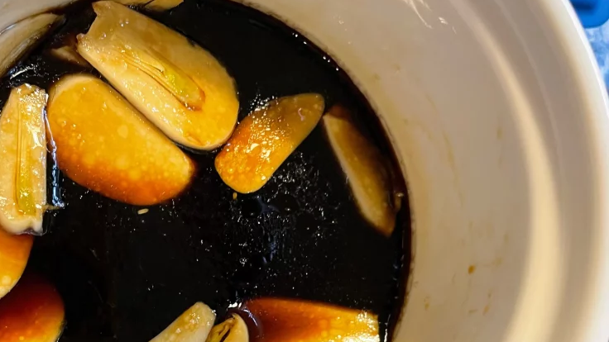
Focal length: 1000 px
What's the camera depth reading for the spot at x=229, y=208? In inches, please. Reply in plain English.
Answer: The depth at the spot at x=229, y=208 is 5.9 in.
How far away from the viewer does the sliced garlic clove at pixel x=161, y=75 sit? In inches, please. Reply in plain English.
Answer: The z-distance from the camera to the sliced garlic clove at pixel x=161, y=75 is 5.7 in.
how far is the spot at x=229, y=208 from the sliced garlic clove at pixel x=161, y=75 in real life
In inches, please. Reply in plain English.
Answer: Going straight from the sliced garlic clove at pixel x=161, y=75 to the spot at x=229, y=208 covers 0.9 in.
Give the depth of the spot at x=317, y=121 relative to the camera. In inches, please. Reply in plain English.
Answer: The image puts the spot at x=317, y=121 at a depth of 6.1 in.
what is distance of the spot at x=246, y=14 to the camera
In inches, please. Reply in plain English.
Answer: From the look of it, the spot at x=246, y=14 is 6.1 in from the camera.
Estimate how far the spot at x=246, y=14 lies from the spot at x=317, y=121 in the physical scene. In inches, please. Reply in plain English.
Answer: The segment joining the spot at x=317, y=121 and the spot at x=246, y=14 has a length of 0.8 in.
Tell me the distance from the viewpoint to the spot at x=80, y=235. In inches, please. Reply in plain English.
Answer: From the look of it, the spot at x=80, y=235 is 5.7 in from the camera.
